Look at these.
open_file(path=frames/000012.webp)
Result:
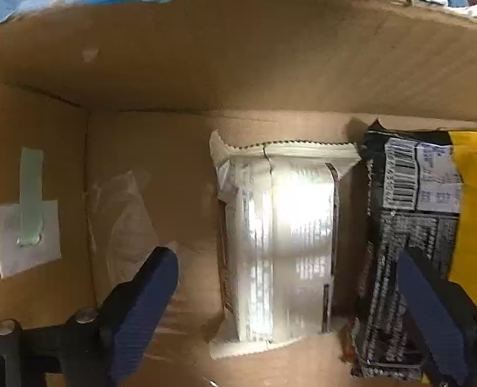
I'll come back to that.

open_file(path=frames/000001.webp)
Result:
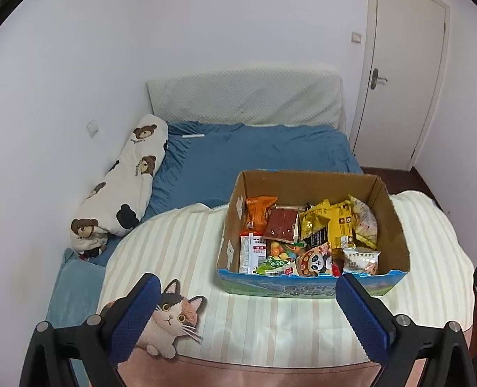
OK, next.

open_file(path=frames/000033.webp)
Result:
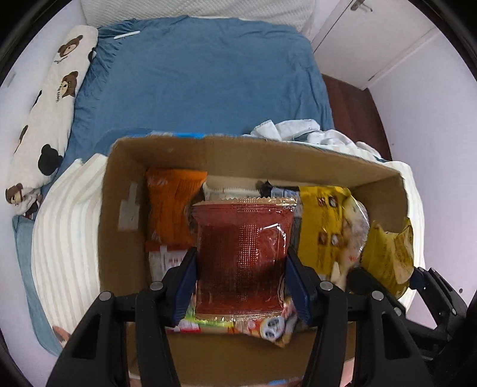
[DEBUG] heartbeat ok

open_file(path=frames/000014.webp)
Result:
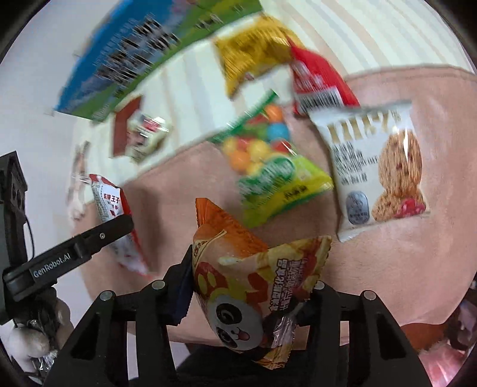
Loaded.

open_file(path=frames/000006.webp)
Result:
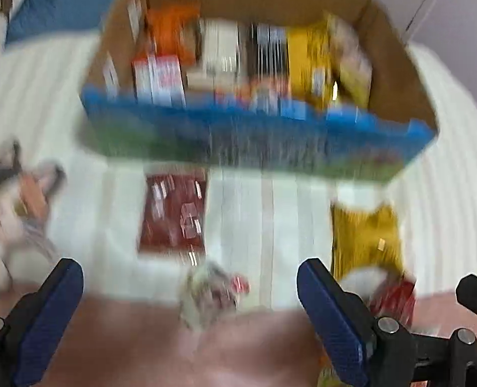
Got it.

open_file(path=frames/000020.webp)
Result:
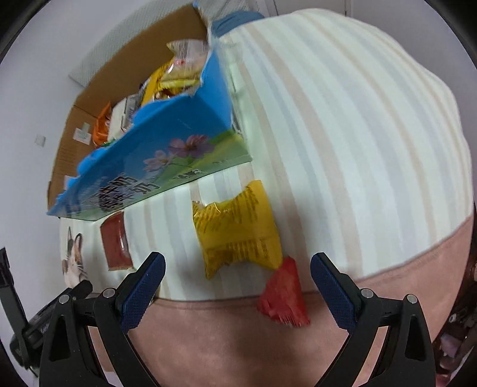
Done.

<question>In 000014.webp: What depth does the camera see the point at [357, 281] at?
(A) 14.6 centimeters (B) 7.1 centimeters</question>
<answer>(A) 14.6 centimeters</answer>
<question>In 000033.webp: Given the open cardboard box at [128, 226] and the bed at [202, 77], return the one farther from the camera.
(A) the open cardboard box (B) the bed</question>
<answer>(B) the bed</answer>
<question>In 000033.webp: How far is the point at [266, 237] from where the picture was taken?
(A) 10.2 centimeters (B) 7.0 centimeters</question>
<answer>(A) 10.2 centimeters</answer>
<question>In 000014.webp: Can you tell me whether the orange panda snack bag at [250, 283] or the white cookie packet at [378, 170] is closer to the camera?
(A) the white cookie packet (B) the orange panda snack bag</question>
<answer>(B) the orange panda snack bag</answer>
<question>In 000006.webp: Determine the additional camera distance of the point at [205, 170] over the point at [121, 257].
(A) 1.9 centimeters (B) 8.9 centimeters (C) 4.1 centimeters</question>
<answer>(C) 4.1 centimeters</answer>
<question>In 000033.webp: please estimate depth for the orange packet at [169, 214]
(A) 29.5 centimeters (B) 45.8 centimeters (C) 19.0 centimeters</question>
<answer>(C) 19.0 centimeters</answer>
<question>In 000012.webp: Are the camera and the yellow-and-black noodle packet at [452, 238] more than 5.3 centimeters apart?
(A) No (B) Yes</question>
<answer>(B) Yes</answer>
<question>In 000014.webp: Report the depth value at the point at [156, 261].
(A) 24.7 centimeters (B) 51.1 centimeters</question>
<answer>(A) 24.7 centimeters</answer>
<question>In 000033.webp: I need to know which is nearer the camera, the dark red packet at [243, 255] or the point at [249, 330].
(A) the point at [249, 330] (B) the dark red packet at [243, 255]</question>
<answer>(B) the dark red packet at [243, 255]</answer>
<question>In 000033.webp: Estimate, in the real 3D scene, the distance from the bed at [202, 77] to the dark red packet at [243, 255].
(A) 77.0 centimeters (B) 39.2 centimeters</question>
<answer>(A) 77.0 centimeters</answer>
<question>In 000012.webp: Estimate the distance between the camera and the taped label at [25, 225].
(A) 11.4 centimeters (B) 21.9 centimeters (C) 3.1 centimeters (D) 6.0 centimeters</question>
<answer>(A) 11.4 centimeters</answer>
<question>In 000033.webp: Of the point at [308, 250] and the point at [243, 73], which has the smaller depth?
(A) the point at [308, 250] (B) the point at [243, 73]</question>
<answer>(A) the point at [308, 250]</answer>
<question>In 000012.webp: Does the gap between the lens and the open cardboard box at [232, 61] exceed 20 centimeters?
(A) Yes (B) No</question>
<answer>(B) No</answer>
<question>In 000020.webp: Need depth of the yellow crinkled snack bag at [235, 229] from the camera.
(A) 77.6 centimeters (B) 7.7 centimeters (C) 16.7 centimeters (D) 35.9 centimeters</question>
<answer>(C) 16.7 centimeters</answer>
